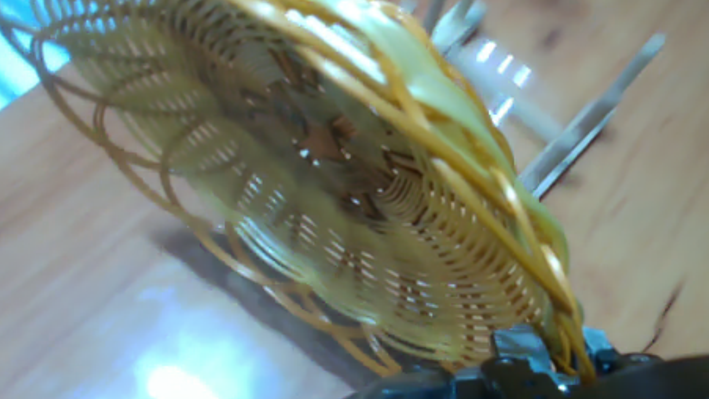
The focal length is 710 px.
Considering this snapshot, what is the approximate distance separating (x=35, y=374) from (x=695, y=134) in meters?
0.443

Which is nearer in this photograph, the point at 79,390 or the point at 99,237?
the point at 79,390

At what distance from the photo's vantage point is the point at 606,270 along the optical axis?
1.459 ft

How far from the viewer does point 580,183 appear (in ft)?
1.532

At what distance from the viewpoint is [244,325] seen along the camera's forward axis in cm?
40.9

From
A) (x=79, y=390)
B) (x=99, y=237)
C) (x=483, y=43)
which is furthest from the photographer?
(x=483, y=43)

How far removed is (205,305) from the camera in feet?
1.346

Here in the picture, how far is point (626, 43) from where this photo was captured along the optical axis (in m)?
0.517

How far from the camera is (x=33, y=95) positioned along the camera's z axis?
1.463 feet

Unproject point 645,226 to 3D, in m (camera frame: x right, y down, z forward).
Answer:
(0.193, 0.018, 0.459)

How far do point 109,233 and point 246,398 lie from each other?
0.122m

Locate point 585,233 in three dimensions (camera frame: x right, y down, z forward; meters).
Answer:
(0.150, 0.022, 0.453)

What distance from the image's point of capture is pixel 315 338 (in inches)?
16.13

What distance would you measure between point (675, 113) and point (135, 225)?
0.372m

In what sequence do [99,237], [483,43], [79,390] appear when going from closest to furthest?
[79,390]
[99,237]
[483,43]

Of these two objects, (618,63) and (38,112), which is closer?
(38,112)

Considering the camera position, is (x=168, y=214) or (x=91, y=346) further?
(x=168, y=214)

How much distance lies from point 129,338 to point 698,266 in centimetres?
35.2

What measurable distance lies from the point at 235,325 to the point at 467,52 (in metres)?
0.243

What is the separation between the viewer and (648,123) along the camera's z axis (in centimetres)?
49.1

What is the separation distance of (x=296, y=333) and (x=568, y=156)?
0.660 feet

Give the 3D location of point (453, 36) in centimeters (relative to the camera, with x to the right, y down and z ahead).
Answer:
(6.8, -11.2, 48.3)

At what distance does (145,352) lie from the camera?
15.66 inches
